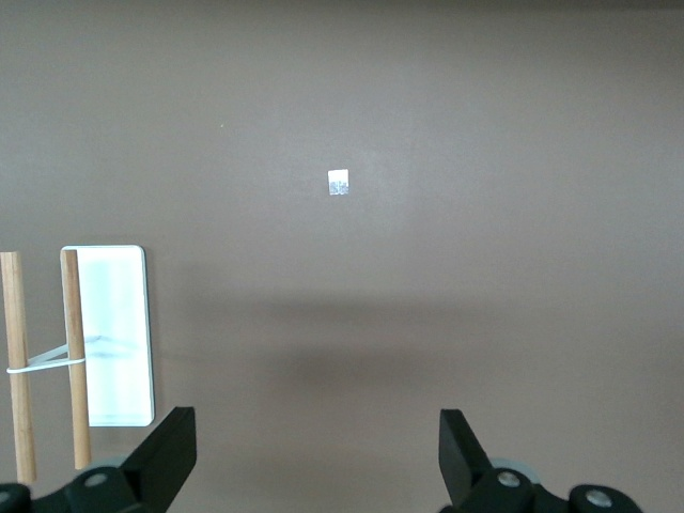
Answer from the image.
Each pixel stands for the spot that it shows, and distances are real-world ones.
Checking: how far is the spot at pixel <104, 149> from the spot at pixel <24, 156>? ~4.2 inches
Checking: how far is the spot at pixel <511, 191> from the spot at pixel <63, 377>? ~25.2 inches
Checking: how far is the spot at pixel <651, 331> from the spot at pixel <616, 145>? ~9.5 inches
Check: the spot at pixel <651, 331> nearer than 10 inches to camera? no
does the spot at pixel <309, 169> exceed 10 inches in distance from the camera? yes
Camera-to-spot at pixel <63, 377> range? ~21.8 inches
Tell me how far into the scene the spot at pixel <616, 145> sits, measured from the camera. ~20.1 inches
